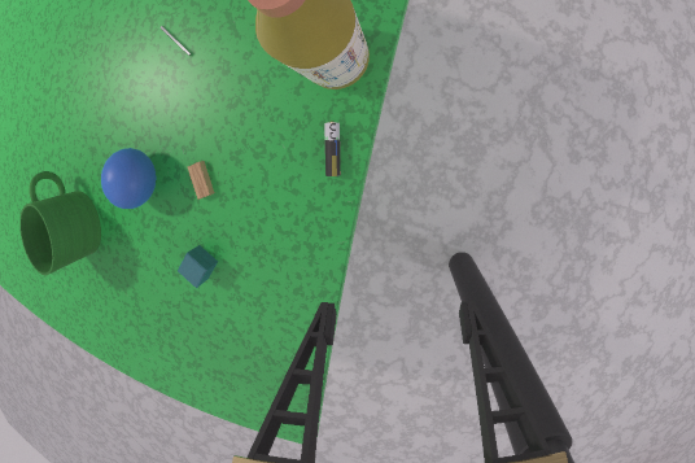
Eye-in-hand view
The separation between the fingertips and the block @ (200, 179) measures 28.5 centimetres.
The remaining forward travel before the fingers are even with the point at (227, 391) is 7.3 centimetres.
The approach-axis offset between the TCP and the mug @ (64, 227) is 12.4 centimetres.
